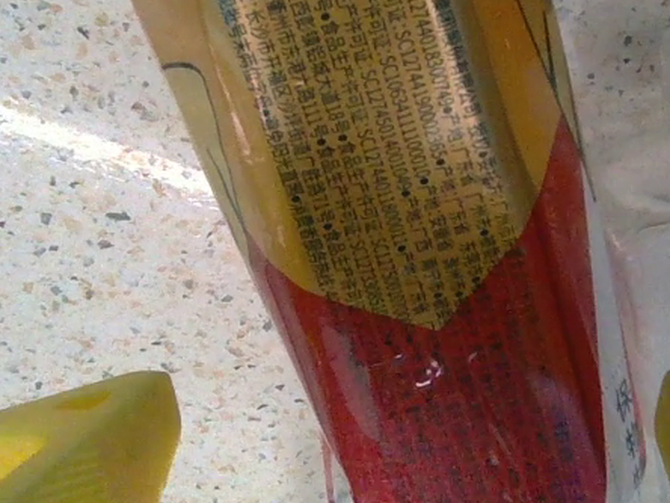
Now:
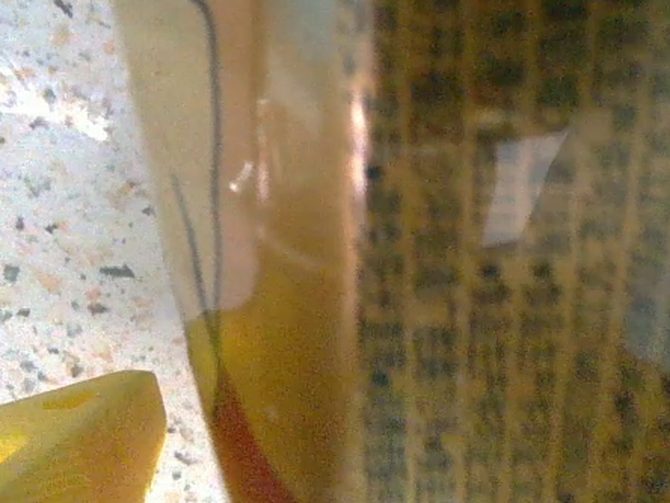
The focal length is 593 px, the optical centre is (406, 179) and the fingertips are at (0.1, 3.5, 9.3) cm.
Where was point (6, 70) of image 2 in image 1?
[45, 75]
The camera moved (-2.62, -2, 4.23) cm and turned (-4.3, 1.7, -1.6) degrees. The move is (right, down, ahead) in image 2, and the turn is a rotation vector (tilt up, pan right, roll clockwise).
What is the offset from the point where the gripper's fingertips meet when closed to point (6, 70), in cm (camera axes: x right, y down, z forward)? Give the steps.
In image 1: (45, 75)
Lens distortion: small
With the camera's turn undone = (45, 75) rotated by (4.3, -1.7, 1.6) degrees = (18, 15)
Parallax in y = 15 - 70 = -55 px
Pixels from centre = 15 - 179 = -164 px
Depth = (focal length × move down - pixels from centre × move ahead) / parallax = (593 × (-2) - (-164) × 4.23) / (-55) = (-1186 - (-693.72)) / (-55) = -492.28 / (-55) = 9.0 cm
Right of the camera = (x - centre x) × depth / focal length = (6 - 406) × 9.0 / 593 = -6.1 cm
Down from the camera = (y - centre y) × depth / focal length = (70 - 179) × 9.0 / 593 = -1.7 cm
Offset = (right, down, depth) - fingertips = (-6.1, -1.7, 9.0) - (0.1, 3.5, 9.3) = (-6.2, -5.2, -0.3) cm
Between the fingers? no
